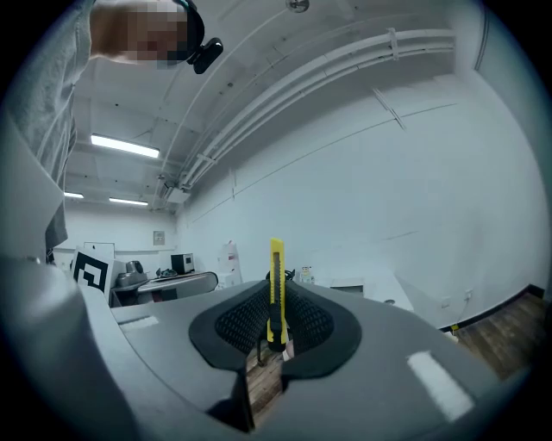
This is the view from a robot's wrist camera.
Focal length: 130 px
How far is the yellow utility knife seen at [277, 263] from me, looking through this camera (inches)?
It's roughly 4.3 inches from the lens.

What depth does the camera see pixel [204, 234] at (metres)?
I'd estimate 2.768 metres.

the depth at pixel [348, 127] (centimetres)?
Its depth is about 112.6 centimetres.

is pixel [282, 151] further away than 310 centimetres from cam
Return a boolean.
False

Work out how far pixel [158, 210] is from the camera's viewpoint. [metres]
About 4.210 metres.

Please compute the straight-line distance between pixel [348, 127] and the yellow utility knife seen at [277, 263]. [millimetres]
1621 millimetres

